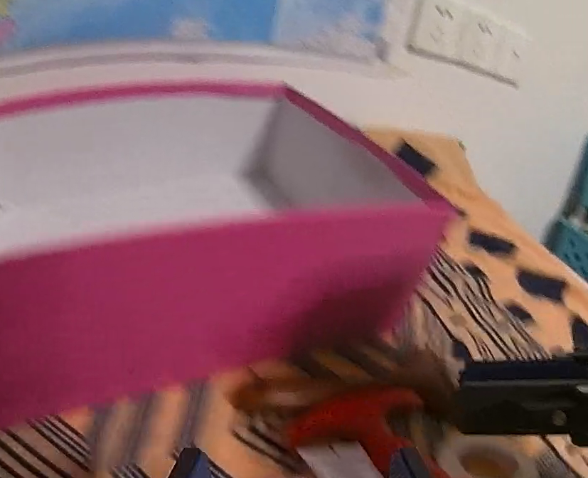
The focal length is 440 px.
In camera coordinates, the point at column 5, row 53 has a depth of 31.1 cm.
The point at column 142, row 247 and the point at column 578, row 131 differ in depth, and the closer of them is the point at column 142, row 247.
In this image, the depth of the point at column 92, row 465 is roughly 17.6 cm.
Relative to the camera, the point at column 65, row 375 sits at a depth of 18.3 cm.
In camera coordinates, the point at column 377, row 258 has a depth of 24.2 cm.
